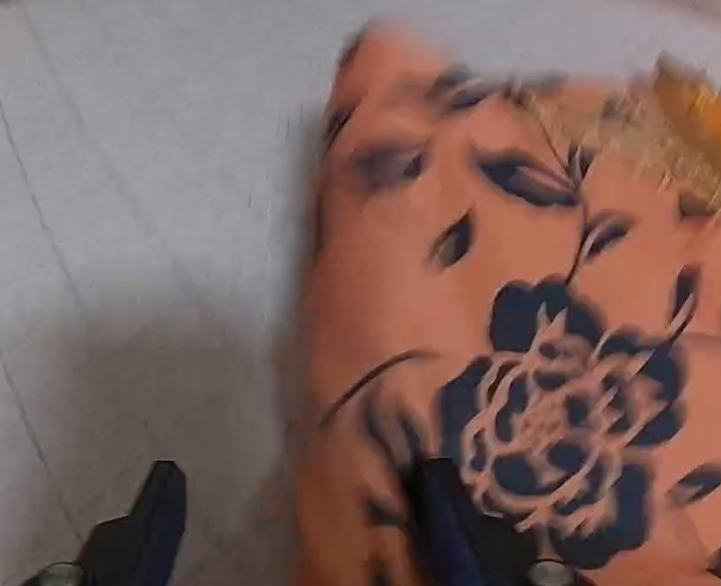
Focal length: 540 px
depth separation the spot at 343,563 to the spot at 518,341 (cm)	2.9
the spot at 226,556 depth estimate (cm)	12.4
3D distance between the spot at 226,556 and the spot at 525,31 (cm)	27.0
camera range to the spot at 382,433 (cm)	10.9
